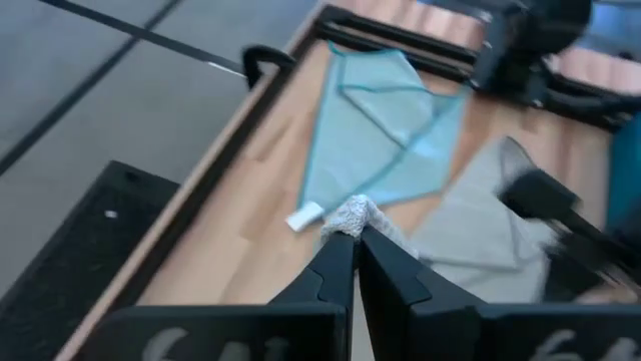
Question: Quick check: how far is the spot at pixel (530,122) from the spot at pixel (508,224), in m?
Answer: approx 0.204 m

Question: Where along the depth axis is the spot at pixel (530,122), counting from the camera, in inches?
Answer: Estimated at 21.7 in.

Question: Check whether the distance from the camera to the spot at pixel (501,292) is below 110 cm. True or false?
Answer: True.

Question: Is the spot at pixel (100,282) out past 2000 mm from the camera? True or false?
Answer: False.

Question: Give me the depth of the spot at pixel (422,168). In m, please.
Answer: Around 0.505 m.

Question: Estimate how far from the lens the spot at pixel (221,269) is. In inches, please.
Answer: I'd estimate 17.1 in.

